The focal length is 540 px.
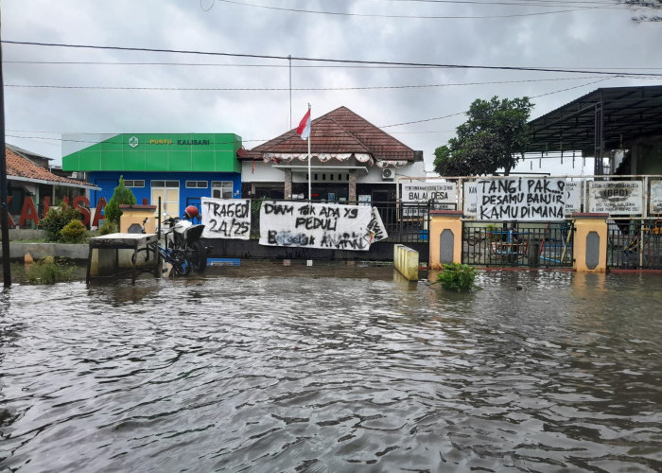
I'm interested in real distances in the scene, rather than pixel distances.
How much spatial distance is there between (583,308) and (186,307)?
6593mm

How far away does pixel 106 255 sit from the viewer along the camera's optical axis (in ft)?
39.7

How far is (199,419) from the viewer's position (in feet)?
13.3

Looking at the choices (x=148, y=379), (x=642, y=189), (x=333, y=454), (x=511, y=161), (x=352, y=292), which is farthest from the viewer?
(x=511, y=161)

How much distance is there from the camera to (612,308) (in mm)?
9156

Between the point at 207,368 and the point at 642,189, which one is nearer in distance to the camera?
the point at 207,368

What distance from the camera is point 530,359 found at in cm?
585

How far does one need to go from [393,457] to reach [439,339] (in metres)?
3.33

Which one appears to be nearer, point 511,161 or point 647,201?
point 647,201

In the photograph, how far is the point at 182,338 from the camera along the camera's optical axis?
21.6 ft

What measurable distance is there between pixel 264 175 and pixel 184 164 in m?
6.00

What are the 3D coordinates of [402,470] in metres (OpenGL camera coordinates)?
(0.44, -1.45, -3.35)

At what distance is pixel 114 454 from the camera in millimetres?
3496

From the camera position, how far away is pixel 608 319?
8203mm

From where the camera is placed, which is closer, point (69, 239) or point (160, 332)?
point (160, 332)

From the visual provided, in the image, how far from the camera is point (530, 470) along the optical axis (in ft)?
11.0

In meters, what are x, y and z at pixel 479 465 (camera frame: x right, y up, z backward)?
(0.93, -1.44, -3.40)

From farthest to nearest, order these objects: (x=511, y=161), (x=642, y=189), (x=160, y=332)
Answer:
(x=511, y=161)
(x=642, y=189)
(x=160, y=332)

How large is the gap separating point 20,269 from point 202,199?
501cm

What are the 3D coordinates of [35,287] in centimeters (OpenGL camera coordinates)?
(-601, -103, -1099)

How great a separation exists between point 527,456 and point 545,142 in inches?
1309

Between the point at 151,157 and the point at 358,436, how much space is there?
35.5m

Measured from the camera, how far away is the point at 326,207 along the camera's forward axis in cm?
1529
